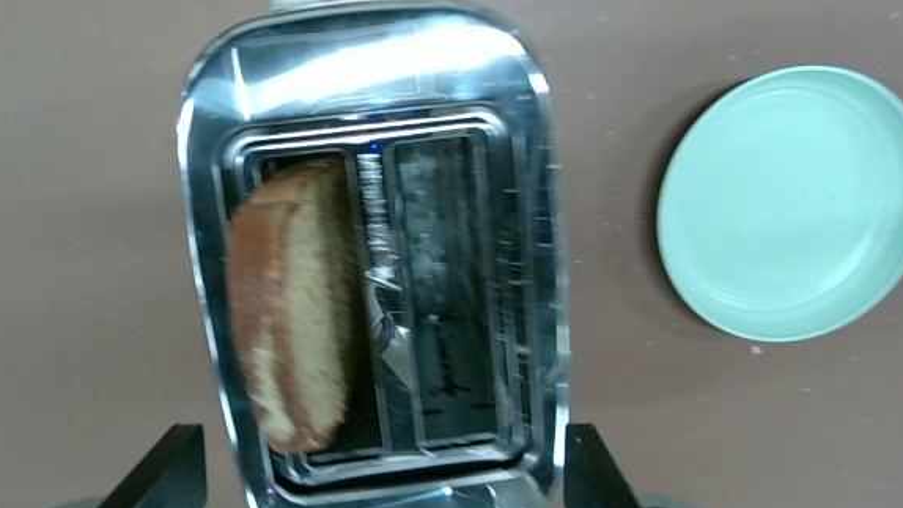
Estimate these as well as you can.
Prompt: Guess how far the toaster located at (425, 90) is from the lens.
Response: Roughly 9.3 inches.

Prompt: I need the actual distance from the bread slice located at (291, 247) to the toaster located at (425, 90), not the on-screen one.
Response: I'd say 3.1 inches.

Prompt: Range to the bread slice located at (291, 247)?
Response: The depth is 8.5 inches.

Prompt: Estimate the physical length of the bread slice located at (291, 247) from the picture.
Response: around 4.2 inches

